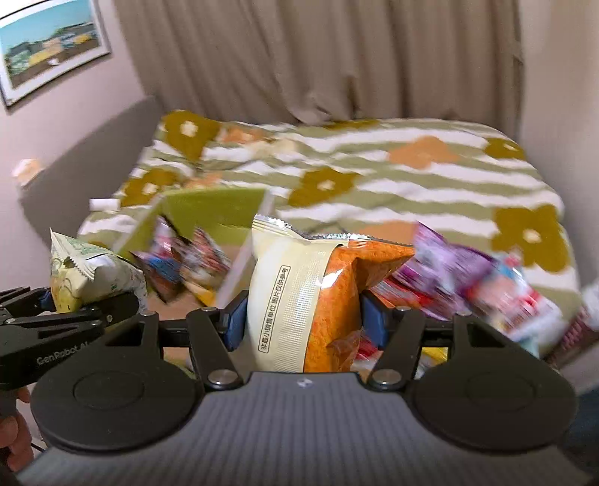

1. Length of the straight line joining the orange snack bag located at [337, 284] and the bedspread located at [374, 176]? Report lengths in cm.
83.9 centimeters
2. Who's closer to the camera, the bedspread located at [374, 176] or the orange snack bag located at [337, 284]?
The orange snack bag
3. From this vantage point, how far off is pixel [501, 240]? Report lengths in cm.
60.9 centimeters
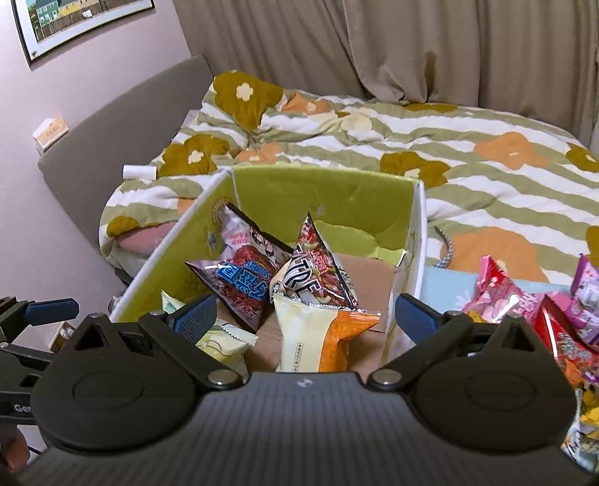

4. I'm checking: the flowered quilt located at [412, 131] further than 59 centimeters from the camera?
Yes
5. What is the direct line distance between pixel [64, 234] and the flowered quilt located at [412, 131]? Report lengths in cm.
143.1 centimeters
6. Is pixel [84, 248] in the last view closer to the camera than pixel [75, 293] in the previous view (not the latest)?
No
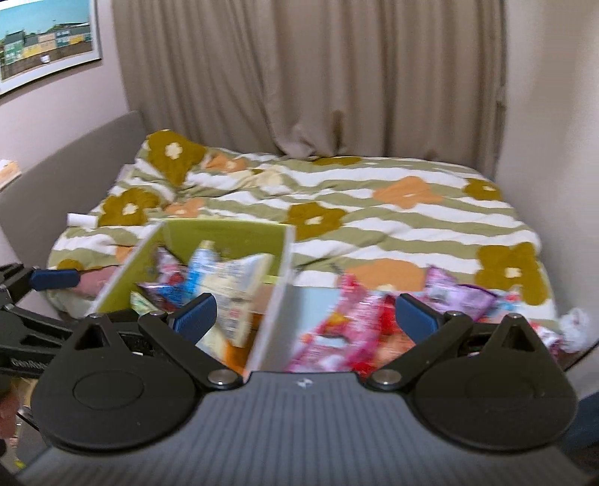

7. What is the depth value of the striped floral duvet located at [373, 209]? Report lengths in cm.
95.6 centimeters
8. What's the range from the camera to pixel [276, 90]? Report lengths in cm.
120.0 centimeters
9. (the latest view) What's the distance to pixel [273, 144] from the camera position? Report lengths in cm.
148.2 centimeters
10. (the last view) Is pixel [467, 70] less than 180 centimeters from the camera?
Yes
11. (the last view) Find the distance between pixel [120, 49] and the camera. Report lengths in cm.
113.1 centimeters
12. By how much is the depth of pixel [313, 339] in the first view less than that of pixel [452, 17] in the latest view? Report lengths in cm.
77.7 centimeters
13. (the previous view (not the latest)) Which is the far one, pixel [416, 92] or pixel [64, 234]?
Pixel [416, 92]
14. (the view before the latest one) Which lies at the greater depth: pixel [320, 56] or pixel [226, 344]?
Pixel [320, 56]
